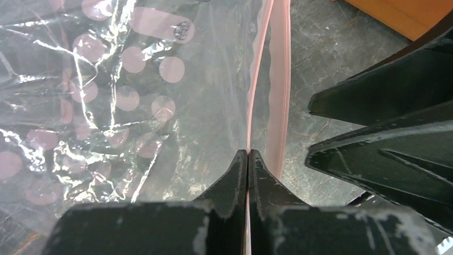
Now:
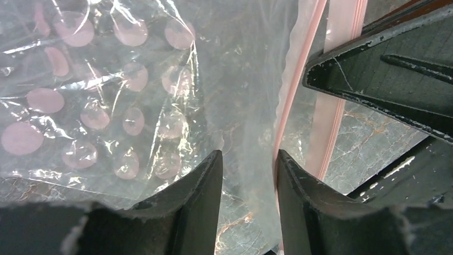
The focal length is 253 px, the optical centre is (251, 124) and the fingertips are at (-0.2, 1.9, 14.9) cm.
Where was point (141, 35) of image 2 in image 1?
[133, 103]
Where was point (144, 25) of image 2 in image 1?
[137, 96]
